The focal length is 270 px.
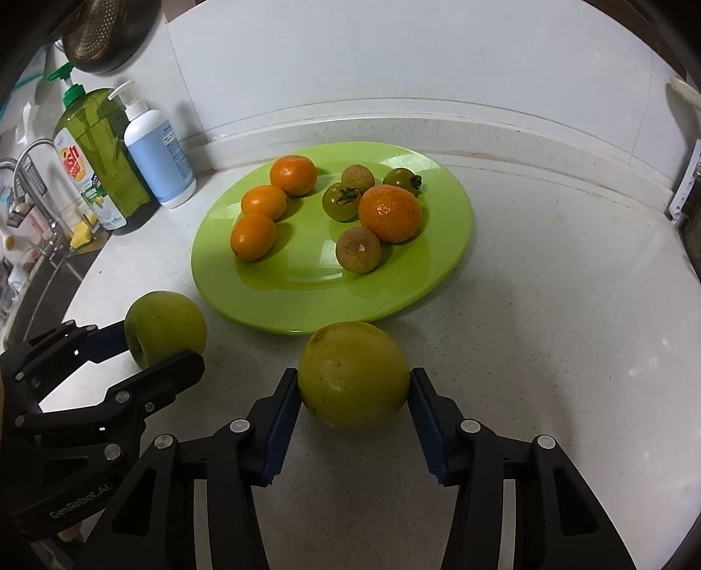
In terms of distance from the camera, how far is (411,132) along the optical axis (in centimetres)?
24.9

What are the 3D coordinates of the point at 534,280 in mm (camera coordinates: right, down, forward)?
(126, -15, 159)

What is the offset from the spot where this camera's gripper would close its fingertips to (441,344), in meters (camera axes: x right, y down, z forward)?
(0.048, -0.013, 0.015)

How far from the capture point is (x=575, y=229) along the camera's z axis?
0.182m

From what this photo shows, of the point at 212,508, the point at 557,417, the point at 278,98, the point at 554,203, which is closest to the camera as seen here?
the point at 212,508

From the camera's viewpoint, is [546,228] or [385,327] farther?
[546,228]

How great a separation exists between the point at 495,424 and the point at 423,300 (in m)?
0.085

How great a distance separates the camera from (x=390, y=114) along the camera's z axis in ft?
0.790

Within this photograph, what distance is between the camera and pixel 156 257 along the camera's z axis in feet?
0.750

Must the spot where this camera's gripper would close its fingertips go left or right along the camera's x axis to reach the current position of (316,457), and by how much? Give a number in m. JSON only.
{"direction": "left", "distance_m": 0.020}

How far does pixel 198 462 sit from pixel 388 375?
7.3cm

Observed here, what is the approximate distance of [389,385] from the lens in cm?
9.7

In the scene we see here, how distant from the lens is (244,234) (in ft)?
0.567

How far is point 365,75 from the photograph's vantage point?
0.690 ft

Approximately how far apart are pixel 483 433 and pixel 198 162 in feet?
1.405

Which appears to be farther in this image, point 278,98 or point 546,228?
point 278,98

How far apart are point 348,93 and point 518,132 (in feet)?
0.636

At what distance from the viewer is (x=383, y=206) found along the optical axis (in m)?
0.157

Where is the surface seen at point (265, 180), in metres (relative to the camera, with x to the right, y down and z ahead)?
(-0.087, -0.119, 0.238)

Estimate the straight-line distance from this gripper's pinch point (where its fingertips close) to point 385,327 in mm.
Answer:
37

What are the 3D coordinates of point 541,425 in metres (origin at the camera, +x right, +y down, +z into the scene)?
(0.101, 0.067, 0.108)

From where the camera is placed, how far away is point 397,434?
121 millimetres

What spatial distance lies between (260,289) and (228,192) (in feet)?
0.437

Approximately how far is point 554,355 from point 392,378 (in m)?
0.111

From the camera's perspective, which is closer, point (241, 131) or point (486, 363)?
point (486, 363)

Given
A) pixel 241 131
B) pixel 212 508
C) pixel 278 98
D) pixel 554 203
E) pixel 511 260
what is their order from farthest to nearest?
pixel 241 131
pixel 278 98
pixel 554 203
pixel 511 260
pixel 212 508

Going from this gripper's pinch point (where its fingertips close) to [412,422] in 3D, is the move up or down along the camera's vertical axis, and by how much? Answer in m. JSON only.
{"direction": "down", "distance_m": 0.024}
